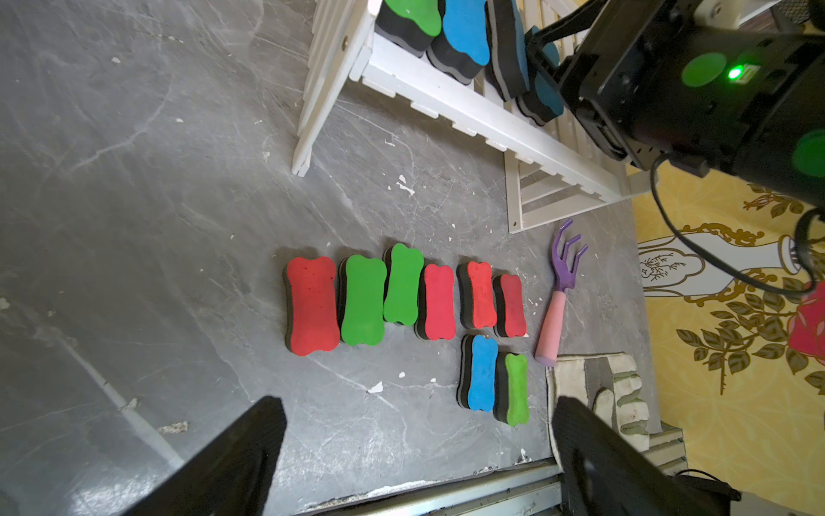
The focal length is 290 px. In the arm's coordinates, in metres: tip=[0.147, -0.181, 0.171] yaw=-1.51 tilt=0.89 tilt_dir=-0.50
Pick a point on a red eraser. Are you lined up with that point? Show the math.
Red eraser: at (313, 334)
Where the gripper would land if it went straight down: (300, 363)
Gap right in the image ≈ 0.004 m
Gap up in the image ≈ 0.022 m
Image right, in the arm's axes = (cos(yaw), sin(yaw)) = (cos(-1.51), sin(-1.51)) = (0.061, -0.998)
Image up, in the arm's axes = (-sin(yaw), cos(yaw)) = (0.998, 0.061)
Move = gap right · image right + gap up · image up = 0.004 · (0.061, -0.998) + 0.022 · (0.998, 0.061) = (0.022, -0.003) m
Target = tip + move = (0.147, -0.181) + (0.022, -0.003) = (0.169, -0.184) m
Length of the move = √(0.022² + (-0.003)²) = 0.022 m
Lined up (within 0.02 m)? 0.022 ≥ 0.02, so no
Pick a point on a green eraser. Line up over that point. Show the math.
Green eraser: at (405, 260)
Where the gripper would land if it went straight down: (300, 363)
Gap right in the image ≈ 0.087 m
Gap up in the image ≈ 0.087 m
Image right, in the arm's axes = (cos(yaw), sin(yaw)) = (cos(-1.51), sin(-1.51)) = (0.061, -0.998)
Image up, in the arm's axes = (-sin(yaw), cos(yaw)) = (0.998, 0.061)
Move = gap right · image right + gap up · image up = 0.087 · (0.061, -0.998) + 0.087 · (0.998, 0.061) = (0.092, -0.082) m
Target = tip + move = (0.147, -0.181) + (0.092, -0.082) = (0.239, -0.263) m
Length of the move = √(0.092² + (-0.082)²) = 0.123 m
Already lined up (within 0.02 m)? 0.123 ≥ 0.02, so no
